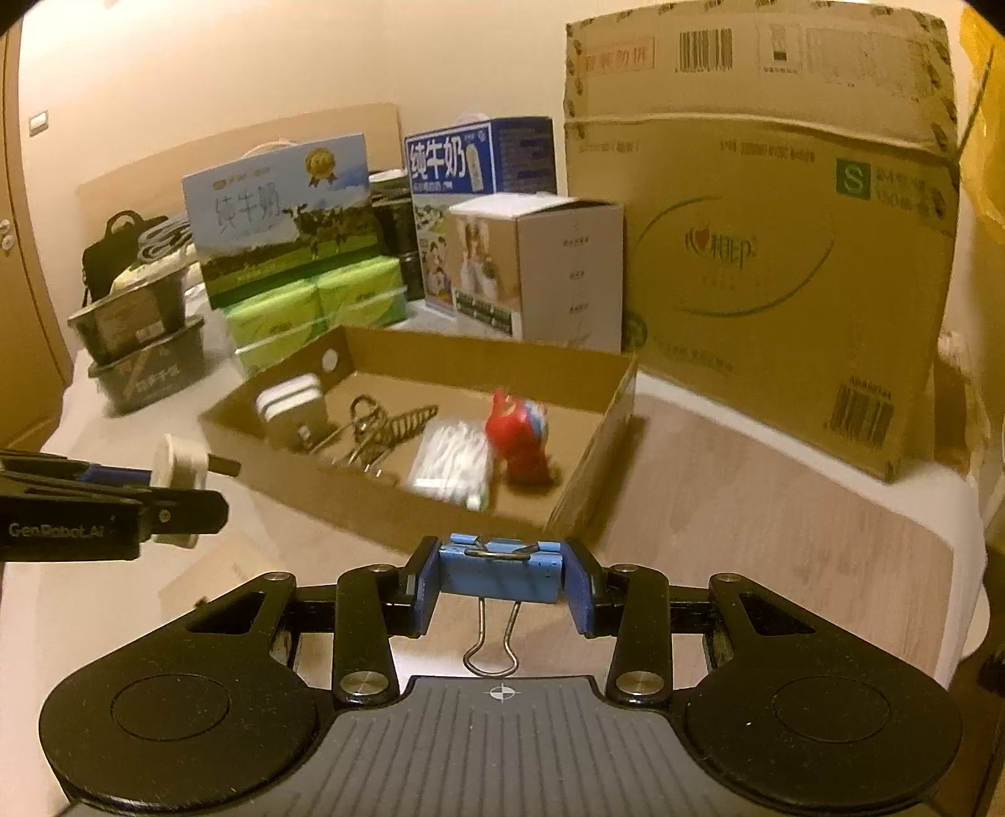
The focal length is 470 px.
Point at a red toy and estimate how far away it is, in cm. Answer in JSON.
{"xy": [518, 423], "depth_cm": 31.1}
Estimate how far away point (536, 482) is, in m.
0.347
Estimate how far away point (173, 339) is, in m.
0.530
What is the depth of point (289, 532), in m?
0.324
